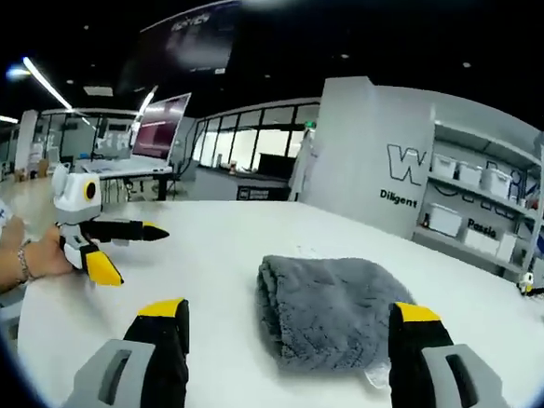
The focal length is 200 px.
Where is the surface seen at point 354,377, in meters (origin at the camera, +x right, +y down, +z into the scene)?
(0.081, 0.178, 0.129)

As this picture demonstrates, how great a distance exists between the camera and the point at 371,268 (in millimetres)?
247

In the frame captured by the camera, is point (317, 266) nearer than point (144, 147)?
Yes

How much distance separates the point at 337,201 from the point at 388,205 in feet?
2.389

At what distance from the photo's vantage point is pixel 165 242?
0.361 meters

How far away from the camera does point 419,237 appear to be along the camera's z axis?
6.150 feet

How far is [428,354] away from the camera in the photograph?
14.0 cm

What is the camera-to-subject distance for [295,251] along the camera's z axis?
0.454 metres

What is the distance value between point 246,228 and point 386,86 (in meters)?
2.966

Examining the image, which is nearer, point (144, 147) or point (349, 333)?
point (349, 333)

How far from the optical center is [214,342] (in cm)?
16.6

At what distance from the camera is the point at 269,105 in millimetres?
4364

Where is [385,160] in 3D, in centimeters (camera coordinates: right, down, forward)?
(148.7, -59.7, 227.2)

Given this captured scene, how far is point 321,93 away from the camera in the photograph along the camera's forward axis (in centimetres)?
331.5

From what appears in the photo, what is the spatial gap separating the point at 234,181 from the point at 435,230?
2.347m

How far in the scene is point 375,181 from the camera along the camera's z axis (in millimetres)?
2366

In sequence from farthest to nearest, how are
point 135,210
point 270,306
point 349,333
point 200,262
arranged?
1. point 135,210
2. point 200,262
3. point 270,306
4. point 349,333

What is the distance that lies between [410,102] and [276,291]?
117.71 inches

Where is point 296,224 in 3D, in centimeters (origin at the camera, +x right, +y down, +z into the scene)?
(8.6, 7.3, 68.2)

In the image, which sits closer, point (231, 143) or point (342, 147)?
point (342, 147)

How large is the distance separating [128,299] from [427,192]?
272.7cm

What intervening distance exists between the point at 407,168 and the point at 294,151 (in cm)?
235.9

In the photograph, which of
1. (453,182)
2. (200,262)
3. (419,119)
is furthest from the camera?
(419,119)
